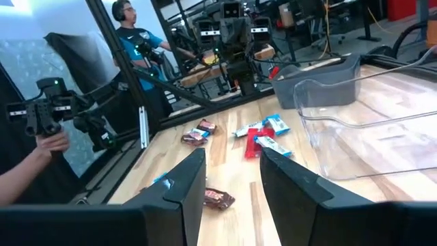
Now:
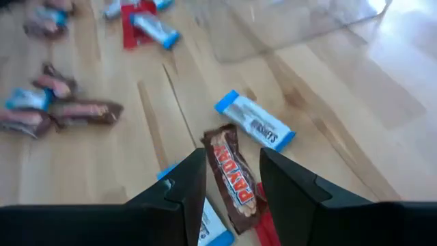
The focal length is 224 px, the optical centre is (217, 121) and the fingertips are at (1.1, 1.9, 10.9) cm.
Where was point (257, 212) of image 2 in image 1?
out of view
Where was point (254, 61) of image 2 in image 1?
[360, 181]
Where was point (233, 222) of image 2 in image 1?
out of view
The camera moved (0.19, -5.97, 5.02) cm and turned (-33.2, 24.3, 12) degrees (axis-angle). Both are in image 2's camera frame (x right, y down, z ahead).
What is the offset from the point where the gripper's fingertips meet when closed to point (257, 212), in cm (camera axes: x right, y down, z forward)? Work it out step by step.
Match in image 1: out of view, so can't triangulate
Estimated depth ~ 19.4 cm
Right of the camera = (x - centre x) * depth / focal length = (257 - 217) * 19.4 / 224 = 3.5 cm
Down from the camera = (y - centre y) * depth / focal length = (212 - 121) * 19.4 / 224 = 7.9 cm
Offset = (right, down, depth) - fingertips = (3.5, 7.9, 19.4) - (1.1, 1.9, 10.9) = (2.4, 6.0, 8.5) cm
Would the fingertips close on that exact spot? no
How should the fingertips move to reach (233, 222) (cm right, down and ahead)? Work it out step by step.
Match in image 1: out of view, so can't triangulate
Estimated depth ~ 19.5 cm
Right of the camera = (x - centre x) * depth / focal length = (233 - 217) * 19.5 / 224 = 1.4 cm
Down from the camera = (y - centre y) * depth / focal length = (222 - 121) * 19.5 / 224 = 8.8 cm
Offset = (right, down, depth) - fingertips = (1.4, 8.8, 19.5) - (1.1, 1.9, 10.9) = (0.3, 6.9, 8.6) cm
Would the fingertips close on that exact spot? no
